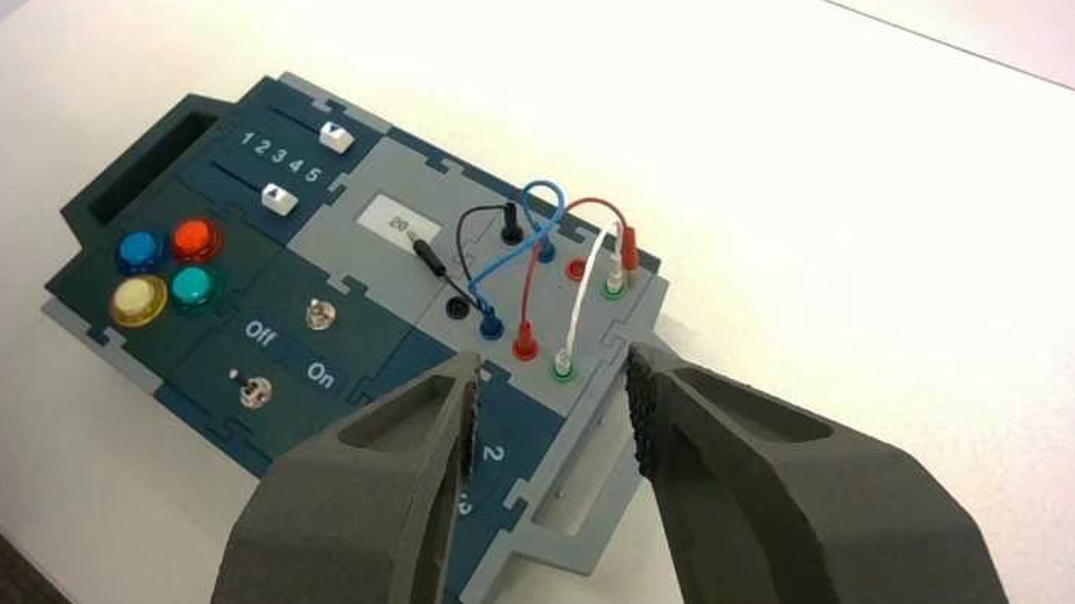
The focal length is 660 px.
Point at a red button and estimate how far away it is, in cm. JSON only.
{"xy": [192, 238], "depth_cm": 39.2}
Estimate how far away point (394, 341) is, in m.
0.362
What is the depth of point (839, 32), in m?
0.577
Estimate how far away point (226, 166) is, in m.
0.426
